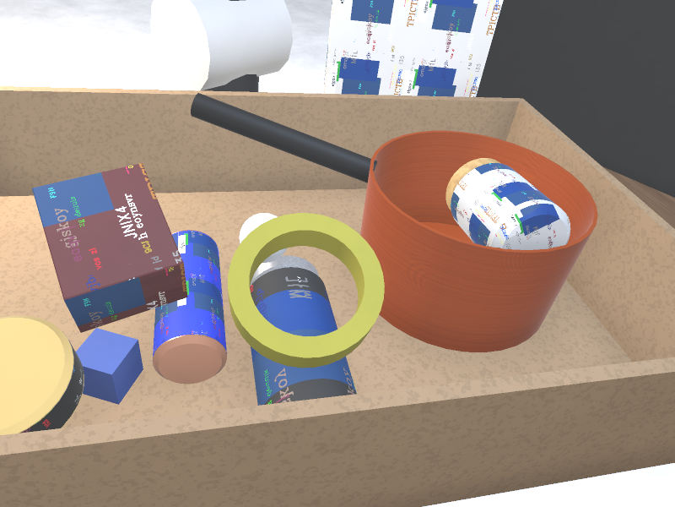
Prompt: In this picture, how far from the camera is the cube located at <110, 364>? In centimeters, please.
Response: About 37.4 cm from the camera.

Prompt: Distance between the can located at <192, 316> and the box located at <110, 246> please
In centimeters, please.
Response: Just about 7.6 cm.

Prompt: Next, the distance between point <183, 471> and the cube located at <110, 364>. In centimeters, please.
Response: Somewhere around 13.7 cm.

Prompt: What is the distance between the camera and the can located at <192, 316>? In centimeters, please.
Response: That's 39.3 cm.

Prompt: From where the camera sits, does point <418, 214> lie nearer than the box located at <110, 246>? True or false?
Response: false

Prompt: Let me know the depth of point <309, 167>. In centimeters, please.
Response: Close to 62.7 cm.

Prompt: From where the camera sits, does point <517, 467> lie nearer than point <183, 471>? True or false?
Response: false

